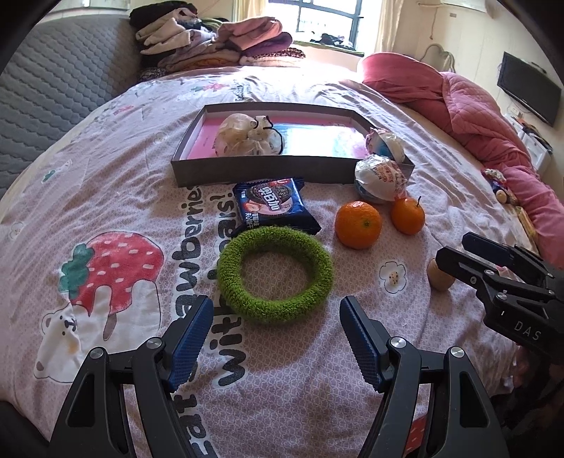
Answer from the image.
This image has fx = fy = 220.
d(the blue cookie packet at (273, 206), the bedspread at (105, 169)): 26.5 cm
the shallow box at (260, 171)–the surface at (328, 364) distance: 19.0 cm
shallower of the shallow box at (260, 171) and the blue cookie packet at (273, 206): The blue cookie packet
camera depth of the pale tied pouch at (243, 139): 23.2 cm
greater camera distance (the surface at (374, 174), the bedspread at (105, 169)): The bedspread at (105, 169)
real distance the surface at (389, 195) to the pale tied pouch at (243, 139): 17.3 cm
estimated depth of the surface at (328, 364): 12.1 cm
